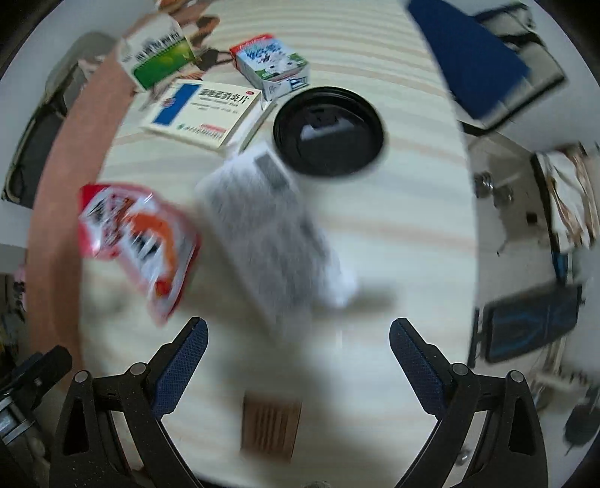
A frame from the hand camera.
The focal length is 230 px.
Input: Which one is closer to the lens, the spot at pixel (176, 351) or the black round lid at (328, 129), in this image?
Output: spot at pixel (176, 351)
Input: From the camera, how far is the small brown packet at (271, 425), in centimetres? Number only.
Output: 16.2
Input: Camera distance of the white printed packet at (270, 236), in centimetres? Number only.
Output: 17.9
Input: Q: distance between the small milk carton at (272, 63) and the black round lid at (328, 129), in centimetres? Number only.
Output: 9.4
Input: How far is the white printed packet at (270, 236) away from the spot at pixel (456, 216), in centimetres? Number only.
Output: 16.9
Input: dist the spot at pixel (216, 92) to the small brown packet at (271, 425), in centimetres? Number only.
Output: 33.4
Input: depth of the small milk carton at (272, 63)
[centimetres] Number only.
Output: 17.0
